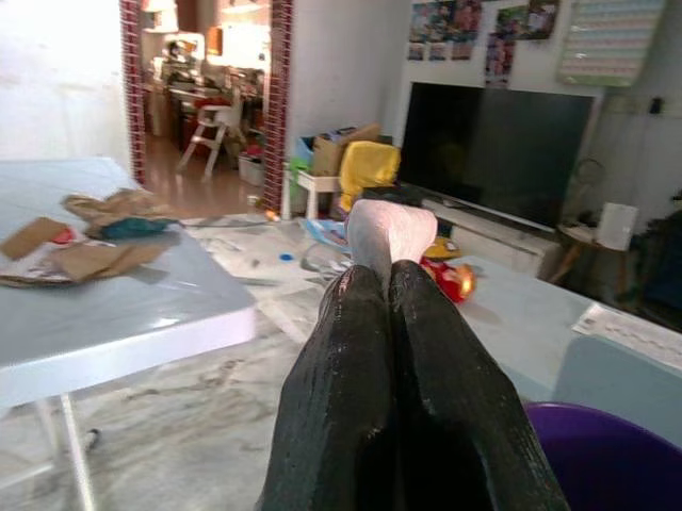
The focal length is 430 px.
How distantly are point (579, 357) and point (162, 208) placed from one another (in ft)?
2.30

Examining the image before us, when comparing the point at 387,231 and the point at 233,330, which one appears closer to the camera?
the point at 387,231

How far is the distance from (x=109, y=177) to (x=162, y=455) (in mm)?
745

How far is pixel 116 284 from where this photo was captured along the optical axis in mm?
493

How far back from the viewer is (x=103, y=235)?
592 mm

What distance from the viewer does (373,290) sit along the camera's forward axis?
80 mm

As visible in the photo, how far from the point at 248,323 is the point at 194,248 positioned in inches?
7.52

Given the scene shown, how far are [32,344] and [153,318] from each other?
10.2 cm

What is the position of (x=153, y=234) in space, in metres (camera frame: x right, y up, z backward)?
(-0.277, 0.021, -0.634)

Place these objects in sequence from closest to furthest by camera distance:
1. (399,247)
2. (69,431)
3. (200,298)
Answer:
(399,247), (200,298), (69,431)

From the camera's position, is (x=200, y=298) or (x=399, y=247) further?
(x=200, y=298)

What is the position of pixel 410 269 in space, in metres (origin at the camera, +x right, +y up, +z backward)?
(0.013, -0.004, -0.086)

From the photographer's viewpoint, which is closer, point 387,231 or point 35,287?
point 387,231

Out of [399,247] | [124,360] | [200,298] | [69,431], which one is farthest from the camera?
[69,431]

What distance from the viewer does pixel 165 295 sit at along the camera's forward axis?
486mm

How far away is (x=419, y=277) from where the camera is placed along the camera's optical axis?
8.3cm

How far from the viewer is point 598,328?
107.8 cm

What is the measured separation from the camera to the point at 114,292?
0.48m

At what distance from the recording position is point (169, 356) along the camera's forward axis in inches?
17.06

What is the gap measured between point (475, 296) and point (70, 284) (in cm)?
96.3

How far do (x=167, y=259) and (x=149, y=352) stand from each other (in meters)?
0.18

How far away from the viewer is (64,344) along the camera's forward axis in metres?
0.39

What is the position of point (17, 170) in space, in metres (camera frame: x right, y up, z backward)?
(-0.679, 0.162, -0.902)
